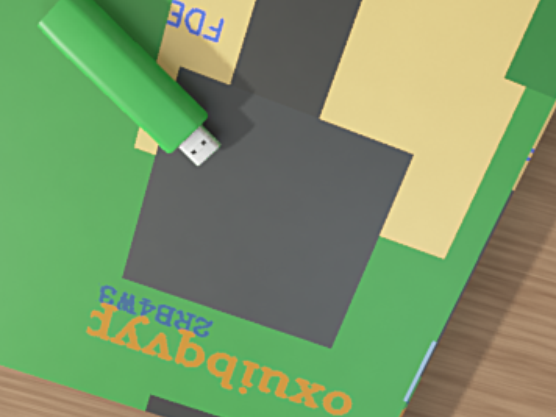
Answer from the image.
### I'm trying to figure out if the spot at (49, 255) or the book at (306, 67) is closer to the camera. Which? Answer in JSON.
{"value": "book at (306, 67)"}

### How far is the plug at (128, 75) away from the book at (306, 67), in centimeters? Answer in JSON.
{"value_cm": 4.2}

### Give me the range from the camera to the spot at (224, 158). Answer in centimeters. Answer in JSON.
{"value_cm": 21.4}

